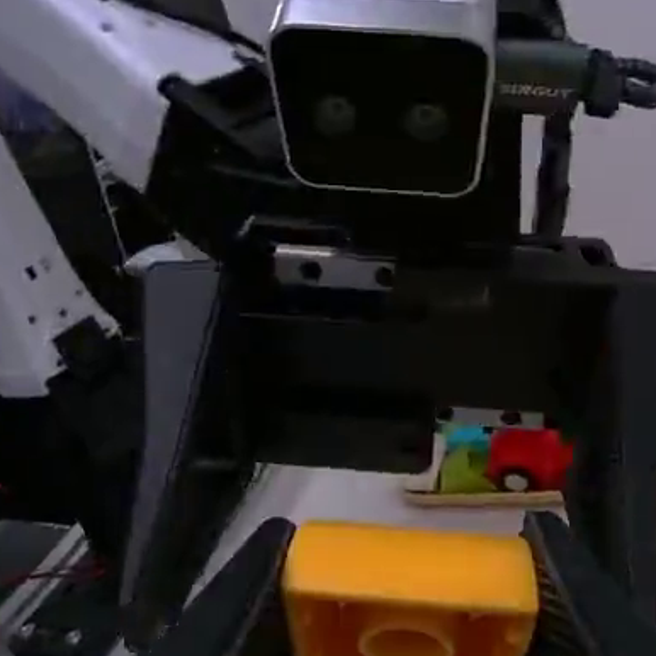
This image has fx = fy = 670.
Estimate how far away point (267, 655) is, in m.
0.075
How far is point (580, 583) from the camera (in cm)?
7.0
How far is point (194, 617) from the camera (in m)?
0.064
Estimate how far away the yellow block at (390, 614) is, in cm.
7.8
